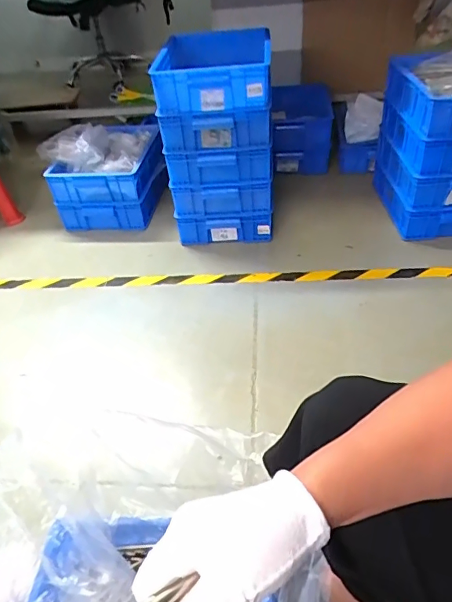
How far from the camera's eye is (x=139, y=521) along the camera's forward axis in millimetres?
684

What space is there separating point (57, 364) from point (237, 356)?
425 millimetres

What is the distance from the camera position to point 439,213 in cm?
126.3

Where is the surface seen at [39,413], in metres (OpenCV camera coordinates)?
(-0.410, 0.246, 1.012)

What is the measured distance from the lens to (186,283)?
1295 mm

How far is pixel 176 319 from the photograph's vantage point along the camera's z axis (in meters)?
1.167

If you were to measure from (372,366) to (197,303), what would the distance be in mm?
464

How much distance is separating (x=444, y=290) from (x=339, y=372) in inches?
14.69

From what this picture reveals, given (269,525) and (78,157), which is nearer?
(269,525)

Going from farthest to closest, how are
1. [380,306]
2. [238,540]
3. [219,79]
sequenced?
[380,306] → [219,79] → [238,540]

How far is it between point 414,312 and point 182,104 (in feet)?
2.533

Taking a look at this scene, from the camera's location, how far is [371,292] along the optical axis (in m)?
1.209

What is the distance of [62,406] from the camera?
1021mm

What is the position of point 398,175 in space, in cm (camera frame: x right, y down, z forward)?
(46.6, -34.1, 124.6)

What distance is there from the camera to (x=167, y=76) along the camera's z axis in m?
1.067

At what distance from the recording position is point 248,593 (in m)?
0.257

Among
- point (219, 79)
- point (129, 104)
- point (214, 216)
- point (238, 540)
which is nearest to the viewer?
point (238, 540)

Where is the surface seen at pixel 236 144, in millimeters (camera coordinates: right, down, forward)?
(26, -396, 1167)

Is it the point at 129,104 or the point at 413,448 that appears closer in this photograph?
the point at 413,448

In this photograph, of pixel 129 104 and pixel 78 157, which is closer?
pixel 78 157

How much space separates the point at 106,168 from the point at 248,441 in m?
1.026

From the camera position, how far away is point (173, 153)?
1.199 meters

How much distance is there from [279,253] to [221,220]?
0.200m
